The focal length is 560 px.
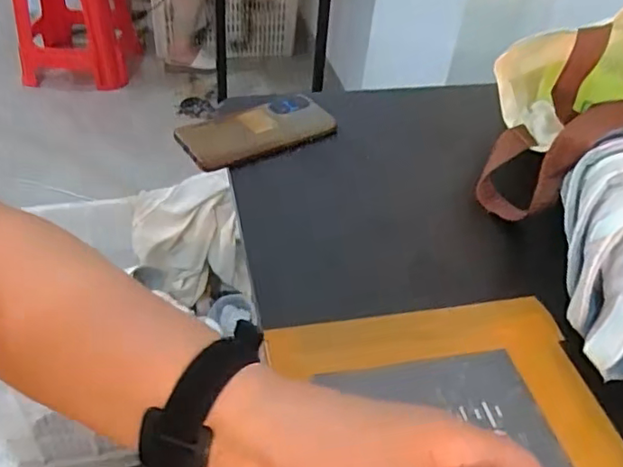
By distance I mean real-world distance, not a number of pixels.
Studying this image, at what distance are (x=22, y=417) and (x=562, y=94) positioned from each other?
0.93 metres

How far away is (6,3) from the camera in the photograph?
202.9 cm

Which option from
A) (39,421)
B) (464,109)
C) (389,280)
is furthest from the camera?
(39,421)

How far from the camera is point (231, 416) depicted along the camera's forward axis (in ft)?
0.83

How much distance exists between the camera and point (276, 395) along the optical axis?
10.16 inches

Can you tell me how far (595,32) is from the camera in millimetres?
501

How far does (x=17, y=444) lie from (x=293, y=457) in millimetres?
917

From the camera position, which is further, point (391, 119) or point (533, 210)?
point (391, 119)

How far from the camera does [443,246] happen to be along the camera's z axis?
51.8cm

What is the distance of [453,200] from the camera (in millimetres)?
561

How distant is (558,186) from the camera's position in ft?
1.58

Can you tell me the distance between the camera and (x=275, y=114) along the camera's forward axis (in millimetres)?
617

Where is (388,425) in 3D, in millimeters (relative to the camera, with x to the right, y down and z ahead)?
(33, 83, 253)

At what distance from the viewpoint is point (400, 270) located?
487mm

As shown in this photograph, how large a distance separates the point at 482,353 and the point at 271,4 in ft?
6.43

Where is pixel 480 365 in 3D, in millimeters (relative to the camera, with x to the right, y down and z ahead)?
(116, 90, 403)

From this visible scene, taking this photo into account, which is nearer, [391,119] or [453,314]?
[453,314]

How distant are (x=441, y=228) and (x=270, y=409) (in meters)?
0.32

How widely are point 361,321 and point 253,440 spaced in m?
0.19

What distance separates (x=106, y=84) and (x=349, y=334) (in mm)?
1890

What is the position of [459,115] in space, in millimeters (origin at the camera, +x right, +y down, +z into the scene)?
(168, -135, 648)

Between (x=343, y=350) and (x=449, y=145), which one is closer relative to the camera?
(x=343, y=350)

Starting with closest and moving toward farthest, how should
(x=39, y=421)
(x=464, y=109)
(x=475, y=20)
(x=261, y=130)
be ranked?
(x=261, y=130)
(x=464, y=109)
(x=39, y=421)
(x=475, y=20)
